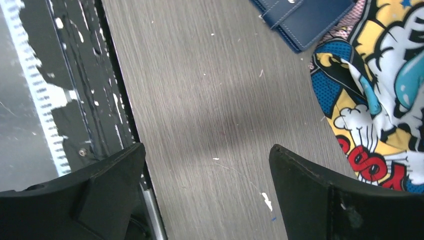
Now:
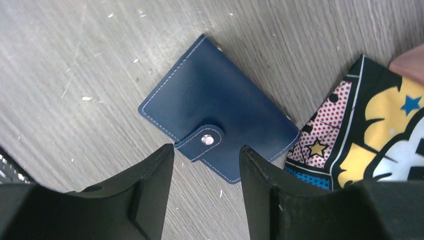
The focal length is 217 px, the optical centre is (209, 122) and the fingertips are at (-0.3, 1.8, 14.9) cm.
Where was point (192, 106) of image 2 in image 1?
out of view
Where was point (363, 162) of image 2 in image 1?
[374, 35]
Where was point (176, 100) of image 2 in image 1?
out of view
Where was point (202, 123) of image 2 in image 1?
out of view
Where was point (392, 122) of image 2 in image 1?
[394, 8]
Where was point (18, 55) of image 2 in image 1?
out of view
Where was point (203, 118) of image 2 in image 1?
out of view
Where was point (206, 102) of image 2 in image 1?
out of view
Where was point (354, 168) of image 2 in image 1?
[368, 40]
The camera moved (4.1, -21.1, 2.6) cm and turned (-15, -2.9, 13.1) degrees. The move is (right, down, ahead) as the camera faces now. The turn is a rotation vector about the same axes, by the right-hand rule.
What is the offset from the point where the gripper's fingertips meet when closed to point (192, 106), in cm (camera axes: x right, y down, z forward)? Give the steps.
Match in image 1: out of view, so can't triangulate
Estimated depth ≈ 15.4 cm
Right of the camera = (x - centre x) · depth / focal length = (192 - 209) · 15.4 / 217 = -1.2 cm
Down from the camera = (y - centre y) · depth / focal length = (106 - 122) · 15.4 / 217 = -1.1 cm
From the fingertips = (right, down, depth) - fingertips = (-1.2, -1.1, 15.4) - (-0.3, 1.8, 14.9) = (-0.9, -2.9, 0.5) cm
Would closing now pinch that exact spot? no
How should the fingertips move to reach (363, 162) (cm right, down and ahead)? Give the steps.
Match in image 1: (374, 35)
Lens distortion: small
Without the rotation = (374, 35) rotated by (15, 2.9, -13.1) degrees = (389, -95)
Disparity in y = -95 - 162 = -257 px
Pixels from centre = -95 - 122 = -217 px
Depth = (focal length · move down - pixels from centre · move ahead) / disparity = (217 · (-21.1) - (-217) · 2.6) / (-257) = (-4578.7 - (-564.2)) / (-257) = -4014.5 / (-257) = 15.6 cm
Right of the camera = (x - centre x) · depth / focal length = (363 - 209) · 15.6 / 217 = 11.1 cm
Down from the camera = (y - centre y) · depth / focal length = (162 - 122) · 15.6 / 217 = 2.9 cm
From the fingertips = (right, down, depth) - fingertips = (11.1, 2.9, 15.6) - (-0.3, 1.8, 14.9) = (11.4, 1.1, 0.7) cm
Would closing now pinch that exact spot? no
